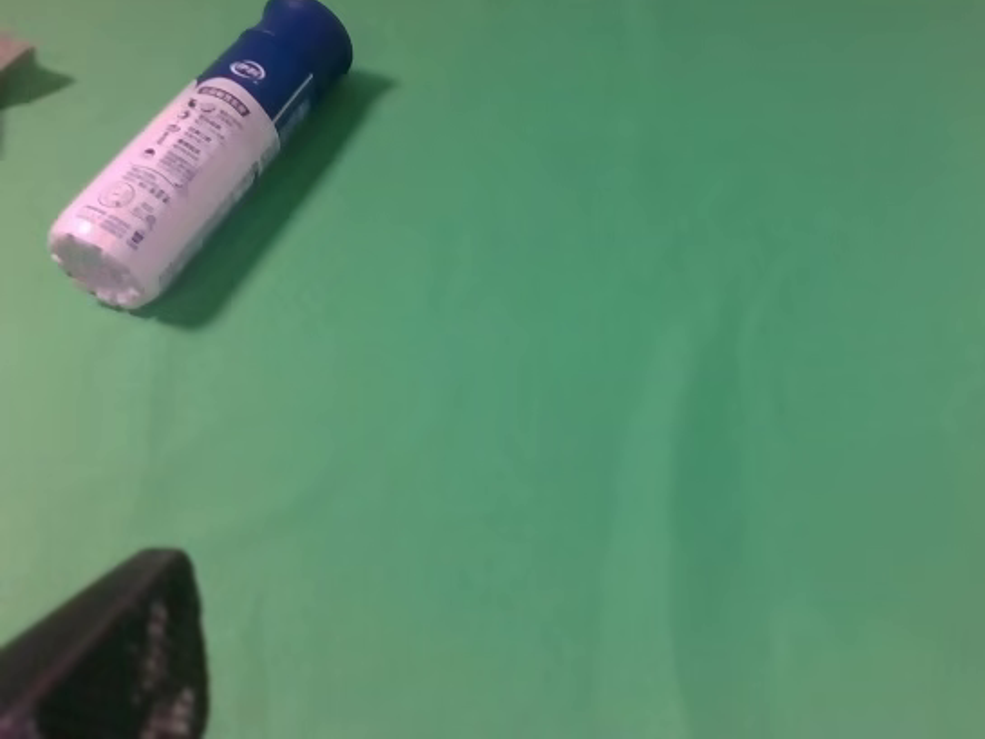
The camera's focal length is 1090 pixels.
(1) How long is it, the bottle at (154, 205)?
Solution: The longest visible dimension of the bottle at (154, 205) is 6.9 inches.
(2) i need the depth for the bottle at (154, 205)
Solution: Relative to the camera, the bottle at (154, 205) sits at a depth of 17.5 inches.
